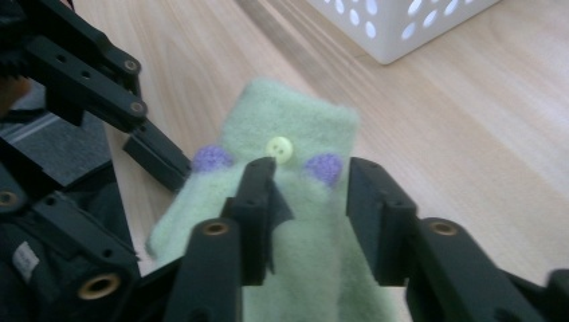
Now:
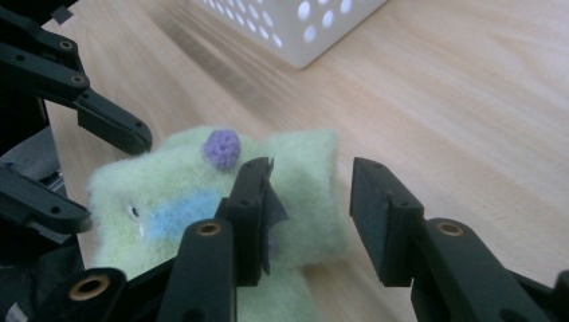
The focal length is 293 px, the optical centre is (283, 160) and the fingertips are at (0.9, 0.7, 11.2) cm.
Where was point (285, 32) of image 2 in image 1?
[385, 24]
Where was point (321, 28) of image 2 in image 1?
[420, 27]
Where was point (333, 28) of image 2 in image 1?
[429, 29]
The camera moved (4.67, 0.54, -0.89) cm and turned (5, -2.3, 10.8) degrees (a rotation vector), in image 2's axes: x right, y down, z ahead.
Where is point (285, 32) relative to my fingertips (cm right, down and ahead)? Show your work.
Match in image 1: (385, 24)
Lens distortion: small
Without the rotation = (385, 24) rotated by (-5, 2.3, -10.8) degrees = (370, 35)
Parallax in x = 370 - 285 = 85 px
Pixels from centre = 370 - 283 = 87 px
Depth = (focal length * move right - pixels from centre * move ahead) / parallax = (293 * 4.67 - 87 * (-0.89)) / 85 = (1368.31 - (-77.43)) / 85 = 1445.74 / 85 = 17.0 cm
Right of the camera = (x - centre x) * depth / focal length = (285 - 283) * 17.0 / 293 = 0.1 cm
Down from the camera = (y - centre y) * depth / focal length = (32 - 160) * 17.0 / 293 = -7.4 cm
Offset = (right, down, depth) - fingertips = (0.1, -7.4, 17.0) - (0.9, 0.7, 11.2) = (-0.8, -8.1, 5.8) cm
Is that point where the fingertips would close? no
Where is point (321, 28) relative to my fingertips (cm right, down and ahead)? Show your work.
Match in image 1: (420, 27)
Lens distortion: small
Without the rotation = (420, 27) rotated by (-5, 2.3, -10.8) degrees = (404, 31)
Parallax in x = 404 - 321 = 83 px
Pixels from centre = 404 - 283 = 121 px
Depth = (focal length * move right - pixels from centre * move ahead) / parallax = (293 * 4.67 - 121 * (-0.89)) / 83 = (1368.31 - (-107.69)) / 83 = 1476 / 83 = 17.8 cm
Right of the camera = (x - centre x) * depth / focal length = (321 - 283) * 17.8 / 293 = 2.3 cm
Down from the camera = (y - centre y) * depth / focal length = (28 - 160) * 17.8 / 293 = -8.0 cm
Offset = (right, down, depth) - fingertips = (2.3, -8.0, 17.8) - (0.9, 0.7, 11.2) = (1.4, -8.7, 6.6) cm
Is that point where the fingertips would close? no
